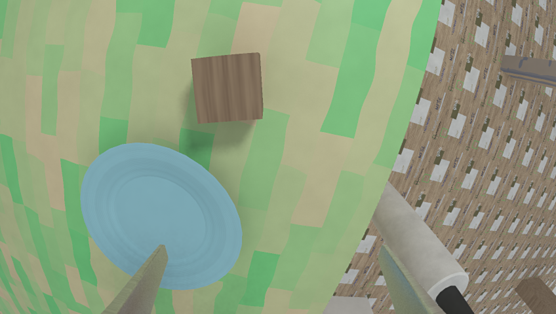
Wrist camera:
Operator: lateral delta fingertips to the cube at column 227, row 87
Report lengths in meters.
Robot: 0.032 m left to line up with the cube at column 227, row 87.
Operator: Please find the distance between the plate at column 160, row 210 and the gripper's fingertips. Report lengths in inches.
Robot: 8.0 in away.
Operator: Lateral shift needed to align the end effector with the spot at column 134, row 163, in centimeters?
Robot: From here, 13.8 cm left.
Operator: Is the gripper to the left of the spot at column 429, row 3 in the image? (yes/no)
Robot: yes
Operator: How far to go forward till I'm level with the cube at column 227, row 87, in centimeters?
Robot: Estimated 10.4 cm.
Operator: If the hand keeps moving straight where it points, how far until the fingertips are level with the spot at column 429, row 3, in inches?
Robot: Approx. 6.3 in.
